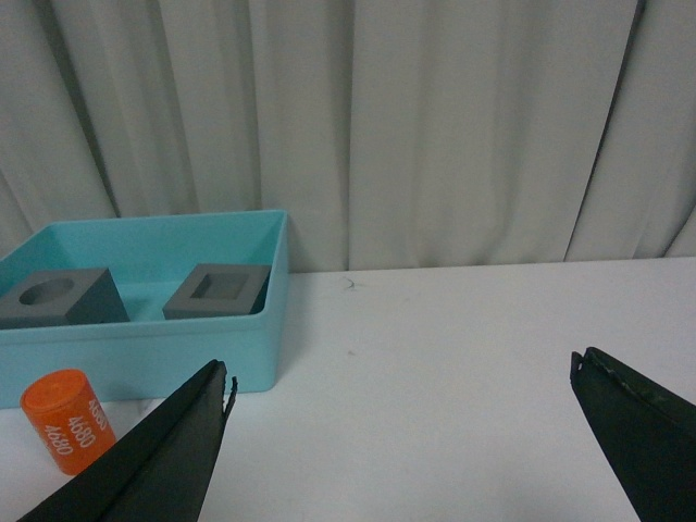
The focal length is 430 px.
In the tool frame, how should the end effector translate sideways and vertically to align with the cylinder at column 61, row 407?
22.7 cm to the left and 18.6 cm down.
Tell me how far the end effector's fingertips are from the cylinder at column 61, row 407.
Approx. 33.0 cm.
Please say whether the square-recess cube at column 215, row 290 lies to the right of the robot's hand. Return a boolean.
False
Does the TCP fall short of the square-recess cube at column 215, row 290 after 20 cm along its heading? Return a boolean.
True
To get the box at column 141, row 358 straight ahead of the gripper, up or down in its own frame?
Down.
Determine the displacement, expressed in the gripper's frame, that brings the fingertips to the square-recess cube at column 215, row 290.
15.3 cm to the left, 18.7 cm down and 31.4 cm forward.
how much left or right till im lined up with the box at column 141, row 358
19.9 cm to the left.
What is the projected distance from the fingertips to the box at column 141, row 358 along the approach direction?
Approx. 22.4 cm.
